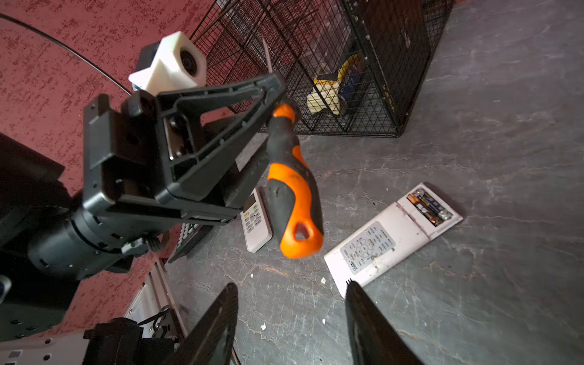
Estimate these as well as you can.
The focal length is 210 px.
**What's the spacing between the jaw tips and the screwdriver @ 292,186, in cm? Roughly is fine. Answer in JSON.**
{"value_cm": 5}

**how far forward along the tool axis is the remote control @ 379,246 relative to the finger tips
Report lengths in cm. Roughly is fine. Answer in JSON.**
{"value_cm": 12}

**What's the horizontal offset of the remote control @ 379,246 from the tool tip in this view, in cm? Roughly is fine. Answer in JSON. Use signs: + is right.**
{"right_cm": 11}

